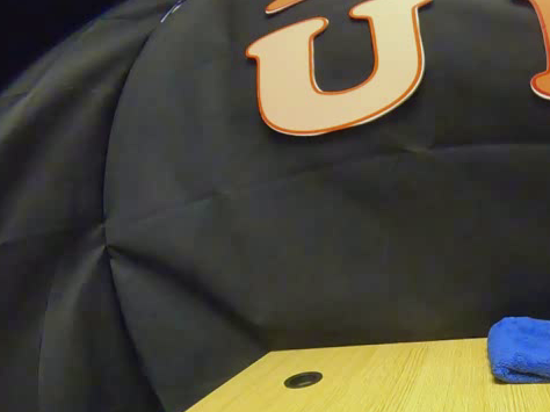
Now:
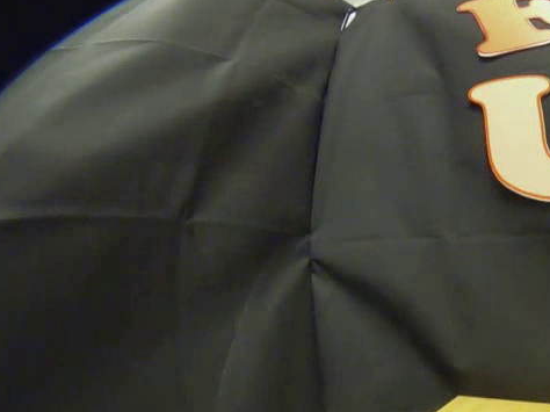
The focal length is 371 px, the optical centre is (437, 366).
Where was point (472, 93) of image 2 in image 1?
[250, 49]
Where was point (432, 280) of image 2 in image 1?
[211, 241]
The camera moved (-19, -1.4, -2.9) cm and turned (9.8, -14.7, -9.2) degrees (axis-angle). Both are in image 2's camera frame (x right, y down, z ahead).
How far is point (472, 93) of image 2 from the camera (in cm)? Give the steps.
In image 1: (250, 49)
Lens distortion: too large to triangulate
Estimated depth ≈ 52.3 cm
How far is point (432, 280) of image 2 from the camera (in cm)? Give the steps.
In image 1: (211, 241)
Lens distortion: too large to triangulate
Estimated depth ≈ 64.9 cm
